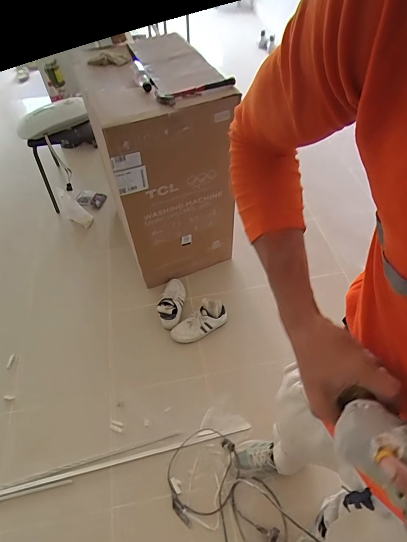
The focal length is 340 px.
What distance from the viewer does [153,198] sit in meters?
1.419

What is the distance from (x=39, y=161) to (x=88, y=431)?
4.824 ft

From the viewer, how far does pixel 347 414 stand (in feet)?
0.968

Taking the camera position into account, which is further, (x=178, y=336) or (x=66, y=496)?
(x=178, y=336)

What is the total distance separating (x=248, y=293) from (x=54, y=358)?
1.070m

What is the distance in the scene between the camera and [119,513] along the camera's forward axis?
1213 mm

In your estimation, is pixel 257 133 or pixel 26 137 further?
pixel 26 137

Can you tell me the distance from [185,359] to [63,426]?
67.5 centimetres

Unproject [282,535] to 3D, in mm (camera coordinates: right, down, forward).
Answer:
(265, 888, 1148)

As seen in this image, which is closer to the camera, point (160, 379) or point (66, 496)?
point (66, 496)

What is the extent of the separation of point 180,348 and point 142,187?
754mm

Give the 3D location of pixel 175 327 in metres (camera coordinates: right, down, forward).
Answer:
(-0.132, 0.271, 1.634)

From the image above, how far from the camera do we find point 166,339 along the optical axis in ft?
5.413

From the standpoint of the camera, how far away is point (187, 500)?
1.233 meters

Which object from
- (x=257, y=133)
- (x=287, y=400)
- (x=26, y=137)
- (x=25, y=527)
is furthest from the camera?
(x=26, y=137)

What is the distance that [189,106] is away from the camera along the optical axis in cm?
121.4

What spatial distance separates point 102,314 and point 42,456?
71.8 cm

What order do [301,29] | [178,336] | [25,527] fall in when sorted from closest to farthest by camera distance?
[301,29]
[25,527]
[178,336]

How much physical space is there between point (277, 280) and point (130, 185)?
1.073 m

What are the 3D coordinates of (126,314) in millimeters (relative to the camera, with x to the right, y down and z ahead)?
(-416, 236, 1842)

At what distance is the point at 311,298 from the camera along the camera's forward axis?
1.234ft

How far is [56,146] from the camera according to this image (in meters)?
2.063

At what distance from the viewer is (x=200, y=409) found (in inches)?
56.60
